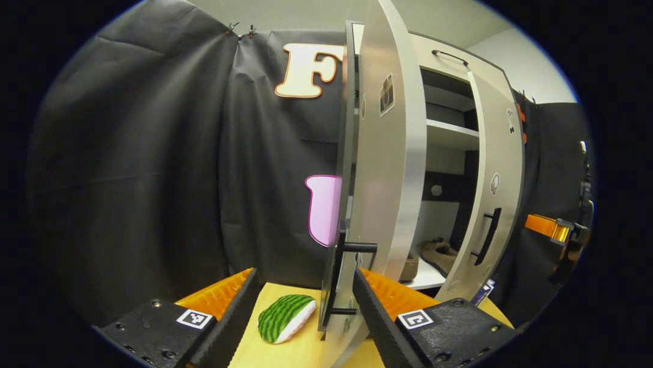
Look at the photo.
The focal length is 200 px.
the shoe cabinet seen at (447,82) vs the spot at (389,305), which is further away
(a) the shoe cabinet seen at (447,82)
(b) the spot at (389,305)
(a)
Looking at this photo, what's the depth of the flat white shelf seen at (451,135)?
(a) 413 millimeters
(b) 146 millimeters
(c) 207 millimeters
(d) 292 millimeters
(a)
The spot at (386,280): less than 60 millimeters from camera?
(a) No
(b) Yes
(a)
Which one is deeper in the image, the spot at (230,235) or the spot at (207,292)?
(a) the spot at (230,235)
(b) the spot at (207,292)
(a)
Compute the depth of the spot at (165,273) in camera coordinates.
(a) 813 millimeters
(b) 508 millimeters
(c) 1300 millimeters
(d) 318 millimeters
(d)
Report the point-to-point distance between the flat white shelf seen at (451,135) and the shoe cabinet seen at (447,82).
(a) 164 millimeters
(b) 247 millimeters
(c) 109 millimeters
(a)
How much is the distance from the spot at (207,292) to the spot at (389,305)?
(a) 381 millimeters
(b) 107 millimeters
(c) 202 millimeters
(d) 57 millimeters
(b)
